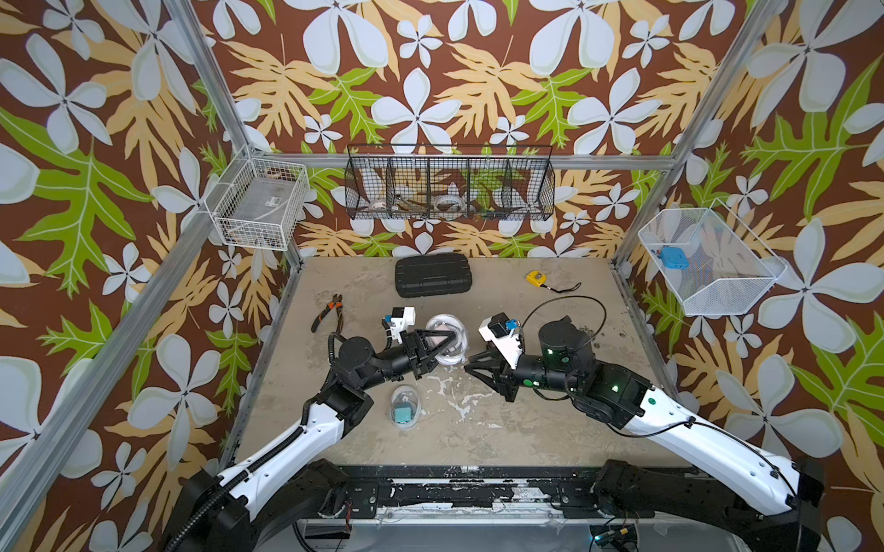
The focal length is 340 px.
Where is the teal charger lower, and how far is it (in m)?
(403, 415), 0.852 m
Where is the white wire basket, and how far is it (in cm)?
(257, 203), 86.7 cm
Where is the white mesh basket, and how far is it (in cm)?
(729, 270), 78.3 cm
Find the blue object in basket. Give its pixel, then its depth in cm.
(676, 258), 87.2 cm
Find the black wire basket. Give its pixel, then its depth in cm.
(401, 181), 100.0 cm
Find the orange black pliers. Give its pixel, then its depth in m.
(337, 303), 1.096 m
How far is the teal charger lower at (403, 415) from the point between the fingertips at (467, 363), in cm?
30.2
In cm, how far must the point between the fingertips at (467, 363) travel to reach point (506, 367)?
10.7
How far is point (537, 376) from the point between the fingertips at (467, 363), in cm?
14.3
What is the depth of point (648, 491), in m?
0.590
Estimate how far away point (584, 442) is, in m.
0.840
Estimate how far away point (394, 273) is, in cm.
112.8
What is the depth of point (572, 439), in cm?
84.5
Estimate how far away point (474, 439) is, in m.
0.846
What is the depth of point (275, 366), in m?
0.978
